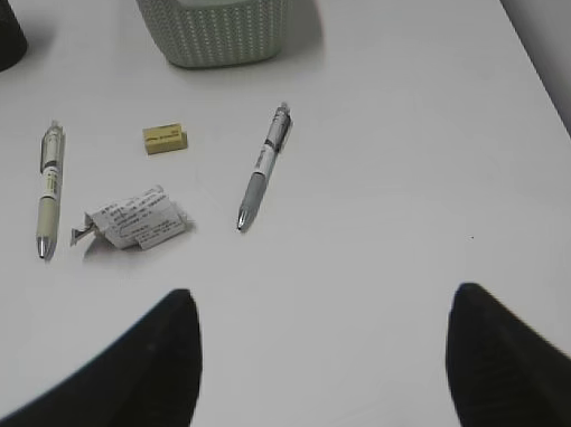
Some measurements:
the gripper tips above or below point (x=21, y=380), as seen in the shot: above
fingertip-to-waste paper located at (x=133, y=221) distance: 296 mm
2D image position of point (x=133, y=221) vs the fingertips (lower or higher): higher
